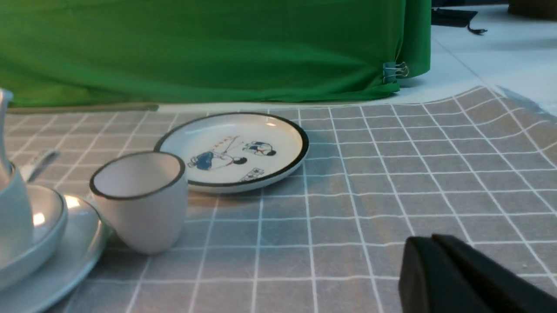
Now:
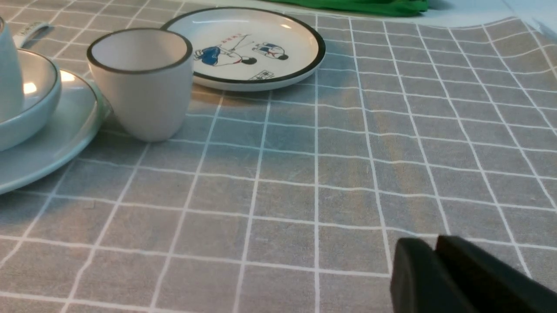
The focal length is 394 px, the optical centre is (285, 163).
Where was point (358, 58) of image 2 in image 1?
[341, 144]
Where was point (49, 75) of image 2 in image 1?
[56, 205]
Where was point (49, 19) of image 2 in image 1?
[56, 146]
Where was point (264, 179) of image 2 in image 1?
[262, 278]
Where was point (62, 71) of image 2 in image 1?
[67, 198]
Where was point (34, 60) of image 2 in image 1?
[42, 192]
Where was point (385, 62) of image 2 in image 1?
[366, 145]
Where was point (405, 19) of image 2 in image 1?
[380, 101]
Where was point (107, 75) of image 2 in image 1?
[109, 203]
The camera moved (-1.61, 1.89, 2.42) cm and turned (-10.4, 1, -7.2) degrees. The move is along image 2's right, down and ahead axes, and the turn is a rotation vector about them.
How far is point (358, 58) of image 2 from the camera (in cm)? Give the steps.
Match in image 1: (341, 144)
Lens distortion: small
With the camera's turn undone = (341, 144) rotated by (10.4, -1, 7.2) degrees = (342, 78)
Shift in y = 78 - 58 = 20 px
Pixels from centre = 78 - 163 = -85 px
Depth = (focal length · move down - pixels from centre · move ahead) / shift = (394 · 1.89 - (-85) · 2.42) / 20 = (744.66 - (-205.7)) / 20 = 950.36 / 20 = 47.5 cm
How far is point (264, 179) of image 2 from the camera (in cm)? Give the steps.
Match in image 1: (262, 278)
Lens distortion: small
With the camera's turn undone = (262, 278) rotated by (10.4, -1, 7.2) degrees = (247, 200)
Shift in y = 200 - 179 = 21 px
Pixels from centre = 200 - 163 = 37 px
Depth = (focal length · move down - pixels from centre · move ahead) / shift = (394 · 1.89 - 37 · 2.42) / 21 = (744.66 - 89.54) / 21 = 655.12 / 21 = 31.2 cm
